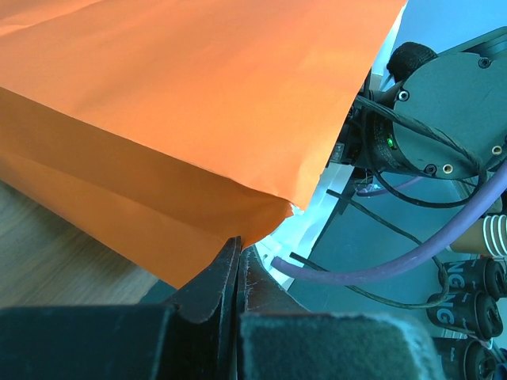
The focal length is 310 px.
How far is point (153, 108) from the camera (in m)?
0.153
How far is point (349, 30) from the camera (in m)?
0.184
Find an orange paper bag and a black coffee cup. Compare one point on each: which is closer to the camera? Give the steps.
Orange paper bag: pixel (169, 124), depth ~ 14.5 cm
Black coffee cup: pixel (467, 313), depth ~ 57.3 cm
Depths: 14.5 < 57.3
Closer to the camera: orange paper bag
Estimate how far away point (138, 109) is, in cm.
15.3
